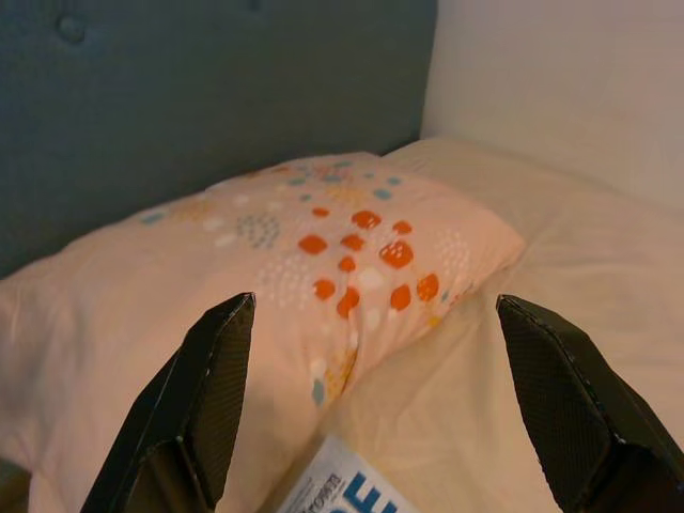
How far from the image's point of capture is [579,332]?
0.088 m

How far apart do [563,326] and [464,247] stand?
0.480m

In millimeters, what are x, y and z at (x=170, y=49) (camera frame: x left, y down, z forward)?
(200, -235, 505)

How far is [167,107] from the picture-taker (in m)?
0.536

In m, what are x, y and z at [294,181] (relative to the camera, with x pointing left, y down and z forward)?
(0.066, -0.097, 0.596)

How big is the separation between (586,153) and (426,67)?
364 millimetres

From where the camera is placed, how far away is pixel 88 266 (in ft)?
1.498

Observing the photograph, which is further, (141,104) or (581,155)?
(581,155)

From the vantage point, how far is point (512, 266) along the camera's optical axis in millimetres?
665

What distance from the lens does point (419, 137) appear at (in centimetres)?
105.4

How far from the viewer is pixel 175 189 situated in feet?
1.972

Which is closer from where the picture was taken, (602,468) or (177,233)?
(602,468)

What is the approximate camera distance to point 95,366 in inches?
14.89

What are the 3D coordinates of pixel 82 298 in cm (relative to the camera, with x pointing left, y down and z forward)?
(25.2, 4.5, 42.3)

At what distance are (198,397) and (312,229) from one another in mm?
429

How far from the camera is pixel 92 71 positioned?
45.6 cm

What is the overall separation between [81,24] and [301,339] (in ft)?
1.235

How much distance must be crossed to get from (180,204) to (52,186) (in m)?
0.135

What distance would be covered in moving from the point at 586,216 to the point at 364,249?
0.512 metres

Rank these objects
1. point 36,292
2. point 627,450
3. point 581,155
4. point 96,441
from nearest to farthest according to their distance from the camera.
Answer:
point 627,450
point 96,441
point 36,292
point 581,155

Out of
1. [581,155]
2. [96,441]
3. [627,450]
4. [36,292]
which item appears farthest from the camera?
[581,155]

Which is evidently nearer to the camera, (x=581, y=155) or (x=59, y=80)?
(x=59, y=80)

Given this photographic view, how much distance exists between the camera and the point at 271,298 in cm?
42.9
